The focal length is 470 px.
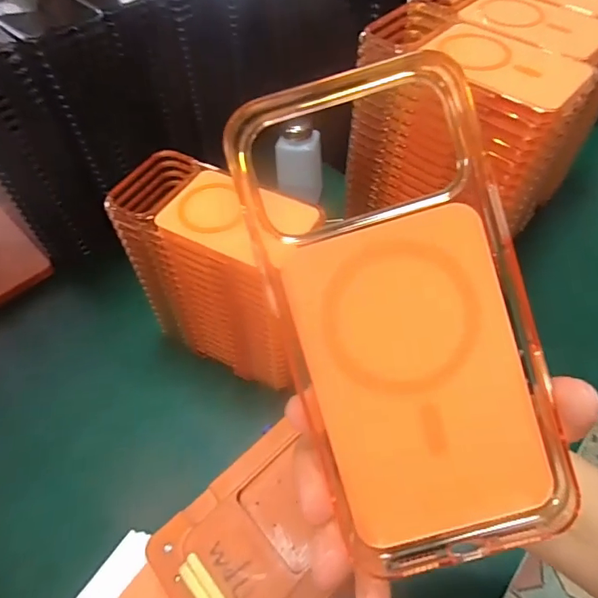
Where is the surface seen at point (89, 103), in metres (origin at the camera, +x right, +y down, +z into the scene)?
(-0.230, -0.215, 0.503)

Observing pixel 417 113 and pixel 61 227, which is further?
pixel 61 227

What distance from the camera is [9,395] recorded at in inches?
25.32

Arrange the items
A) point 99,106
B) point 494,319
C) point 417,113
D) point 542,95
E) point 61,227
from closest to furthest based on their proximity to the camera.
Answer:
point 494,319, point 542,95, point 417,113, point 99,106, point 61,227

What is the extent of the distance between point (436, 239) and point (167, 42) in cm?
50.9

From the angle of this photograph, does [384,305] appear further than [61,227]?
No

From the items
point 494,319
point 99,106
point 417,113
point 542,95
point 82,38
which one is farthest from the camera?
point 99,106

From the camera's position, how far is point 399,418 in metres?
0.169

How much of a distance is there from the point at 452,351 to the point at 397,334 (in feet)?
0.065

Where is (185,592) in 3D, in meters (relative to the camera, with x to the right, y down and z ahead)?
(-0.076, 0.196, 0.342)

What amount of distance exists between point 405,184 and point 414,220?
0.902ft

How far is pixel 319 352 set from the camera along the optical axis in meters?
0.166

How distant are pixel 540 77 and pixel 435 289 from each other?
241 mm

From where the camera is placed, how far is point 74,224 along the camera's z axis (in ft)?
1.928

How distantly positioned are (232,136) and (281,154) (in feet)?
1.528

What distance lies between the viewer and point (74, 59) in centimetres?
47.2

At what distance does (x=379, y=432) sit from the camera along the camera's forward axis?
0.170 m

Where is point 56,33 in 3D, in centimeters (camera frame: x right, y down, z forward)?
(-23.8, -26.2, 44.5)

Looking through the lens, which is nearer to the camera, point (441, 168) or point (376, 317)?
point (376, 317)

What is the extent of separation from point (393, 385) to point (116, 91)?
1.651 ft

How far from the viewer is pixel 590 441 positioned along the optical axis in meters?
1.184

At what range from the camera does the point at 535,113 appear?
30.0 centimetres

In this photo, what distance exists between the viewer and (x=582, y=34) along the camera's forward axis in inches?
13.48
